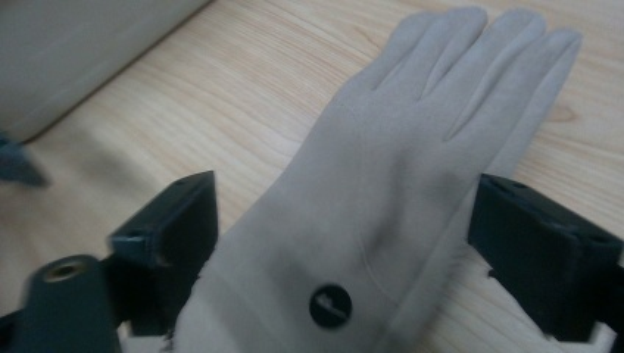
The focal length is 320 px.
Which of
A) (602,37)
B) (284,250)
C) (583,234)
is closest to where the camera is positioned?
(583,234)

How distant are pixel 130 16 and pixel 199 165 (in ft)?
0.391

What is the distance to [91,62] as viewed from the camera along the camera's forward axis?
20.8 cm

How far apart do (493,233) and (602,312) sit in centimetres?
2.6

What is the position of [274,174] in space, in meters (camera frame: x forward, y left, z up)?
(0.172, 0.020, 0.001)

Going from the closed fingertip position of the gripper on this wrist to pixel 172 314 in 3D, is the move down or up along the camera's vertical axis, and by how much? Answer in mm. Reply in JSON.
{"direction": "down", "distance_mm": 24}

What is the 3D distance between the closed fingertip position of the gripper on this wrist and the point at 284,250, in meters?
0.036

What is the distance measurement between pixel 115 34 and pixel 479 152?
0.753 ft

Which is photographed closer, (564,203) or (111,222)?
(564,203)

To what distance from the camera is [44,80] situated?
0.192 meters

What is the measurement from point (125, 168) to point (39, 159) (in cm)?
6.3

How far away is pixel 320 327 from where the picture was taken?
0.122m

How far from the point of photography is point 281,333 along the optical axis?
127 millimetres

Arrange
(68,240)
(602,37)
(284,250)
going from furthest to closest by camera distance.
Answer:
(602,37)
(68,240)
(284,250)

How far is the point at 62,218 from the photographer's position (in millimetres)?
175

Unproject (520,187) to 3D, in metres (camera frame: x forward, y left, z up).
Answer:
(0.084, -0.055, -0.003)

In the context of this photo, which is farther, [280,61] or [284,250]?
[280,61]

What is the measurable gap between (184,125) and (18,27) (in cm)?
9.5

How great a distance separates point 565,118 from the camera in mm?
166

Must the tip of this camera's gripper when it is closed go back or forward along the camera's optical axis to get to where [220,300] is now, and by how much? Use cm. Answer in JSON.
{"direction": "forward", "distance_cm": 2.0}

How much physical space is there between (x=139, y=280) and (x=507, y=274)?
85 millimetres

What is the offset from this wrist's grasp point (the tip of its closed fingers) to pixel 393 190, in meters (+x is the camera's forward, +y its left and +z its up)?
(0.026, -0.027, 0.000)

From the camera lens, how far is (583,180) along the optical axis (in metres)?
0.149

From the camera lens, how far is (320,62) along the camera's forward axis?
209mm

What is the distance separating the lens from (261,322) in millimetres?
130

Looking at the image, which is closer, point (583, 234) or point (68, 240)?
point (583, 234)

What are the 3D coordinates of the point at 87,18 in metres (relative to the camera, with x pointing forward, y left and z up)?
(0.192, 0.136, 0.096)
